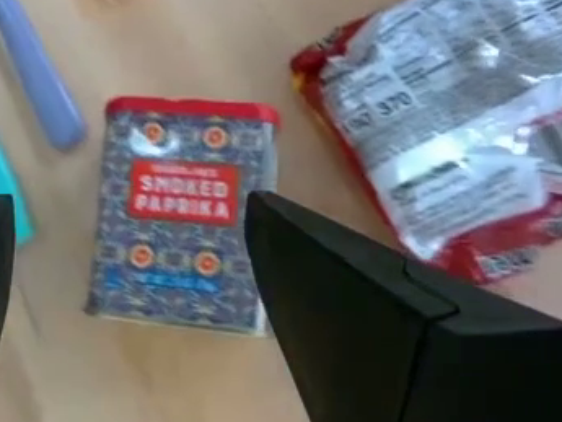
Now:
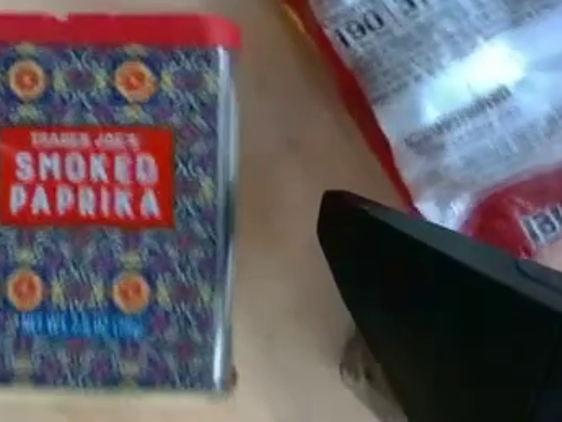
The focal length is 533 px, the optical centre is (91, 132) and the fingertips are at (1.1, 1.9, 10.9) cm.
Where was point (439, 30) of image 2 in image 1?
[407, 125]
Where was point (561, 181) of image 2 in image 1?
[503, 232]
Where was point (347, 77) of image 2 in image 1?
[350, 153]
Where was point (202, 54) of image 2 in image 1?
[257, 125]
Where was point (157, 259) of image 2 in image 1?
[224, 245]
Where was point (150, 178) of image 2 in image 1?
[222, 195]
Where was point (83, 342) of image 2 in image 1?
[176, 292]
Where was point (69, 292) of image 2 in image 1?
[168, 260]
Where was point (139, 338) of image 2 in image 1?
[212, 292]
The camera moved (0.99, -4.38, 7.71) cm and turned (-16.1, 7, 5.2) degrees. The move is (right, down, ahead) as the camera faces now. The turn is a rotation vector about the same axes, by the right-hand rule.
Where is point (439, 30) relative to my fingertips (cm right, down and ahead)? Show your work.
Same point in image 1: (407, 125)
Lens distortion: small
Corrected for the turn = (407, 125) rotated by (16.1, -7, -5.2) degrees = (329, -50)
Parallax in x = 329 − 439 = -110 px
Pixels from centre = 329 − 91 = 238 px
Depth = (focal length × move right − pixels from centre × move ahead) / parallax = (533 × 0.99 − 238 × 7.71) / (-110) = (527.67 − 1834.98) / (-110) = -1307.31 / (-110) = 11.9 cm
Right of the camera = (x − centre x) × depth / focal length = (439 − 91) × 11.9 / 533 = 7.8 cm
Down from the camera = (y − centre y) × depth / focal length = (30 − 132) × 11.9 / 533 = -2.3 cm
Offset = (right, down, depth) − fingertips = (7.8, -2.3, 11.9) − (1.1, 1.9, 10.9) = (6.7, -4.2, 1.0) cm
Between the fingers? no
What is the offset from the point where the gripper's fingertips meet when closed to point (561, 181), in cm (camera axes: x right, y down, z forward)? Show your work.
Same point in image 1: (503, 232)
Lens distortion: small
Corrected for the turn = (503, 232) rotated by (16.1, -7, -5.2) degrees = (407, 47)
Parallax in x = 407 − 561 = -154 px
Pixels from centre = 407 − 91 = 316 px
Depth = (focal length × move right − pixels from centre × move ahead) / parallax = (533 × 0.99 − 316 × 7.71) / (-154) = (527.67 − 2436.36) / (-154) = -1908.69 / (-154) = 12.4 cm
Right of the camera ≈ 11.1 cm
Down from the camera ≈ 1.2 cm
Offset = (right, down, depth) − fingertips = (11.1, 1.2, 12.4) − (1.1, 1.9, 10.9) = (10.0, -0.7, 1.5) cm
Between the fingers? no
